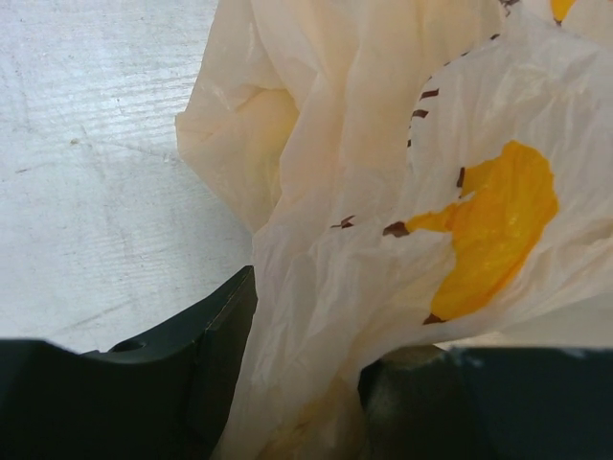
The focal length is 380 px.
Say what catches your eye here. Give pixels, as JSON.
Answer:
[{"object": "bag", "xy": [364, 192]}]

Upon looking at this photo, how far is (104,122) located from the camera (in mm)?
194

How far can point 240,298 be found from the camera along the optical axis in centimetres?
11.2

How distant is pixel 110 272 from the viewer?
214 millimetres

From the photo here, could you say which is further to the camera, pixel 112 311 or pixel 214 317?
pixel 112 311

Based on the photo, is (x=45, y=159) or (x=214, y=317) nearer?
(x=214, y=317)

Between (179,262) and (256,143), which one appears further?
(179,262)

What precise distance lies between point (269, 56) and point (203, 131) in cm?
5.2

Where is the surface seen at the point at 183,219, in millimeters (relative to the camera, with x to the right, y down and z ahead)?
(-69, -8, 215)

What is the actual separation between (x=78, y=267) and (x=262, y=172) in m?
0.118

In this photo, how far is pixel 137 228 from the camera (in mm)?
211

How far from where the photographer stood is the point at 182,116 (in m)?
0.197

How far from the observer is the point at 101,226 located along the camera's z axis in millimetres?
207

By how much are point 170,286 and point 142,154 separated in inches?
3.03

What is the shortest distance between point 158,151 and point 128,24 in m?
0.063

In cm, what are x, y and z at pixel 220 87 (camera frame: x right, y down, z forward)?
(-4.2, -7.4, 18.9)

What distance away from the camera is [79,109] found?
190 mm

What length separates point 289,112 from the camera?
0.623ft
